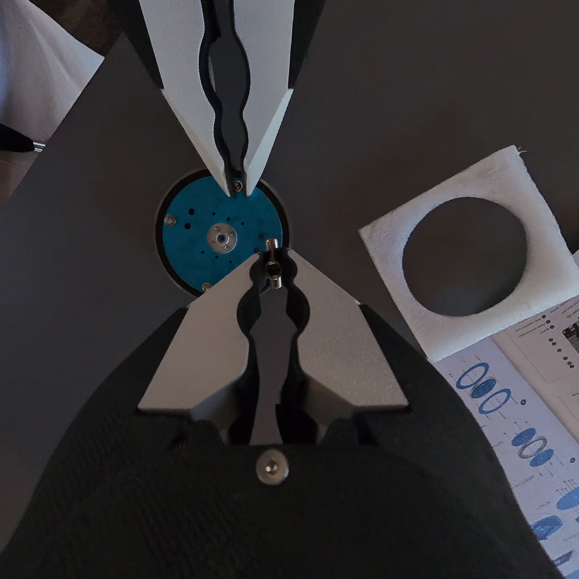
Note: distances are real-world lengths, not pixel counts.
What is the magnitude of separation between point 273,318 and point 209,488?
175mm

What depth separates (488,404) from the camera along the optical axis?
0.823ft

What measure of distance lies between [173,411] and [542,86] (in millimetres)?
301

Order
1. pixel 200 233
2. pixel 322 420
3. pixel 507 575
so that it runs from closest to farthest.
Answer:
pixel 507 575 → pixel 322 420 → pixel 200 233

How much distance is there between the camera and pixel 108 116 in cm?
18.1

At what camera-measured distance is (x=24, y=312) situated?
20.8cm

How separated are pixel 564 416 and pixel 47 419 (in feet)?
1.477

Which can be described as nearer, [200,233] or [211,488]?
[211,488]

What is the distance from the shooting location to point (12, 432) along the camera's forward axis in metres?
0.230

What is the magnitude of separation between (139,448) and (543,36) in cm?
32.2

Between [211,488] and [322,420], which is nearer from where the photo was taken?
[211,488]

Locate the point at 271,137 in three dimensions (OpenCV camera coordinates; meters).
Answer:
(-0.010, -0.083, 0.143)

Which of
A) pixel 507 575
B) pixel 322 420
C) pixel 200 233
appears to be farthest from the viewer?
pixel 200 233

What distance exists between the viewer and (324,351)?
0.080 metres

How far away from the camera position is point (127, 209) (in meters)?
0.196

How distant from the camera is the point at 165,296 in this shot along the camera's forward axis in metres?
0.213

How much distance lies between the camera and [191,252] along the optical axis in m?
0.181

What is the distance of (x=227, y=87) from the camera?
0.182 metres

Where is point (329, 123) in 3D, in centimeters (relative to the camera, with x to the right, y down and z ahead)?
(2.8, -12.1, 19.2)

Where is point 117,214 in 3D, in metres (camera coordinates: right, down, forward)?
(-0.131, -0.058, 0.196)

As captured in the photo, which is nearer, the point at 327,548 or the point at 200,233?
the point at 327,548

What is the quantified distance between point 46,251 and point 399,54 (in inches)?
11.67

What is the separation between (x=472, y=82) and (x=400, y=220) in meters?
0.109
